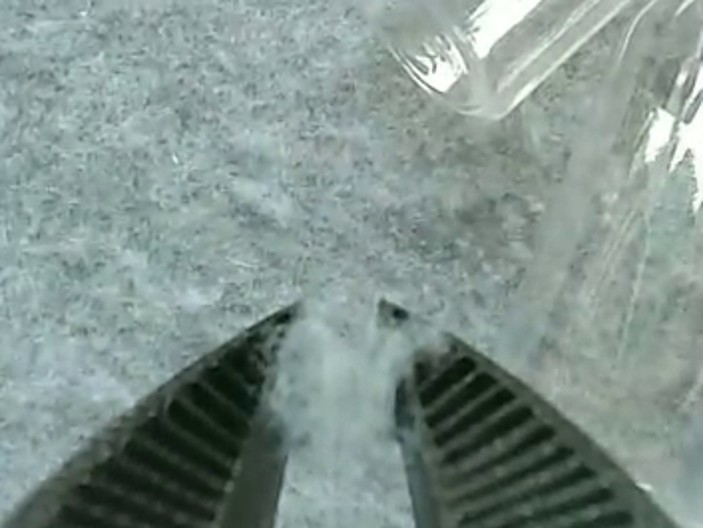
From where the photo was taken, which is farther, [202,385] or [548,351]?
[548,351]

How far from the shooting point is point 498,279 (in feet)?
0.586

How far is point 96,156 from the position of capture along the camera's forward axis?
18.6cm

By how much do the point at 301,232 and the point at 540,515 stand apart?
0.099 meters

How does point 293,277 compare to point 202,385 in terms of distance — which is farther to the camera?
point 293,277

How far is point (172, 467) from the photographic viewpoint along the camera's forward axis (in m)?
0.100

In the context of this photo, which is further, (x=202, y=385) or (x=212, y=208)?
(x=212, y=208)

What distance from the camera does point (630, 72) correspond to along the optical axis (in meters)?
0.188

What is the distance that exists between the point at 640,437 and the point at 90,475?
110mm

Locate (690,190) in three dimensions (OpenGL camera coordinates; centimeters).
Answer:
(6.9, 1.5, -18.2)

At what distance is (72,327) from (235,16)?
0.242ft

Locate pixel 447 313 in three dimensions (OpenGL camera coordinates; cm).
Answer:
(1.9, -1.0, -17.8)

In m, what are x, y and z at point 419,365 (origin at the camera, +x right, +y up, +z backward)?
(0.009, -0.013, -0.120)

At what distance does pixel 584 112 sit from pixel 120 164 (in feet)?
0.320

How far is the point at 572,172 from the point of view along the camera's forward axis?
7.21 inches

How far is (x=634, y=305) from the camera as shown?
17.7 cm

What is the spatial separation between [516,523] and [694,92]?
12.6cm

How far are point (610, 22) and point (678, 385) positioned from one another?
77 millimetres

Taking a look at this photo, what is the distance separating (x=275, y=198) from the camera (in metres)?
0.184

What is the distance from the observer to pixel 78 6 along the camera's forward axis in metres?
0.194

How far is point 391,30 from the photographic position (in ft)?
0.619
